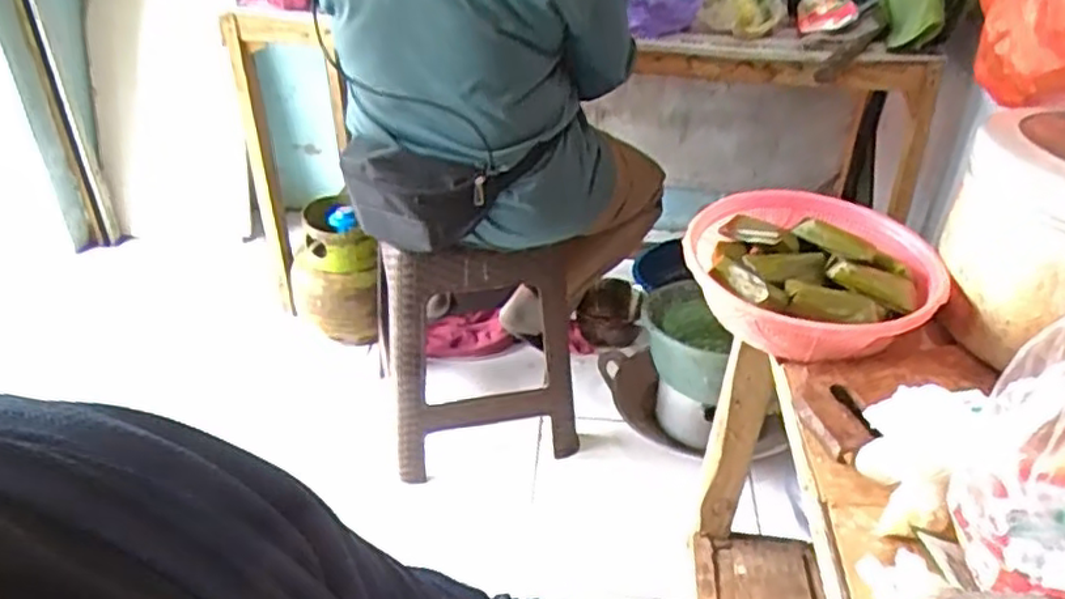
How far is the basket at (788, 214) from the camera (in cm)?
79.5
